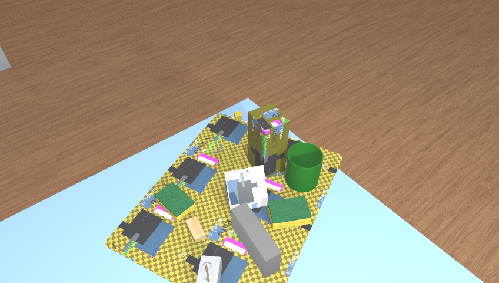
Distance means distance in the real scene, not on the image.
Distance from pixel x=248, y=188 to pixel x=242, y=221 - 11.7 cm
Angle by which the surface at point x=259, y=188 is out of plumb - 38°
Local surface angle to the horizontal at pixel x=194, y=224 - 0°
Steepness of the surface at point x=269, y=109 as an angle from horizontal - 0°
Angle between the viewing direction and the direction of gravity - 45°
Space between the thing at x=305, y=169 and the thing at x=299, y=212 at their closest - 3.4 cm
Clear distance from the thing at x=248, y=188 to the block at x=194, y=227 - 7.8 cm
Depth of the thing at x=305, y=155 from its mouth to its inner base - 8.7 cm
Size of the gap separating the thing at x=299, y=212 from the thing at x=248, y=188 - 1.1 cm
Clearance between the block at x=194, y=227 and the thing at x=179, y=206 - 1.6 cm
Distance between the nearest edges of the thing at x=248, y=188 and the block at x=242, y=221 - 2.8 cm
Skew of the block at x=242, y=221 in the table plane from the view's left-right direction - 59°
